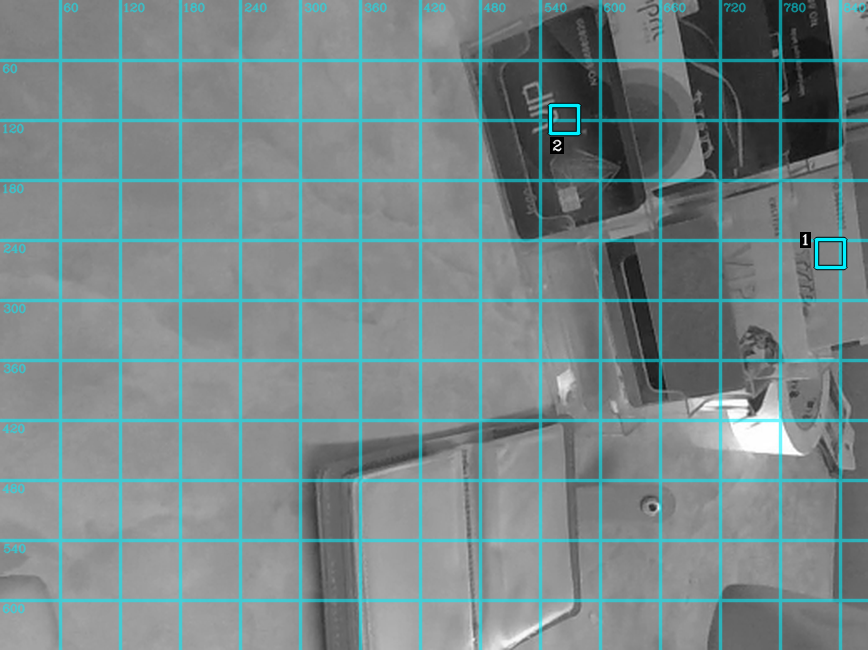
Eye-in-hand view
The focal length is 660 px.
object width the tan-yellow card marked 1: 2.9 cm
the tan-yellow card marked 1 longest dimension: 8.4 cm
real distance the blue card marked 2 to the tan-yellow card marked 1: 14.5 cm
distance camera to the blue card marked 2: 28.6 cm
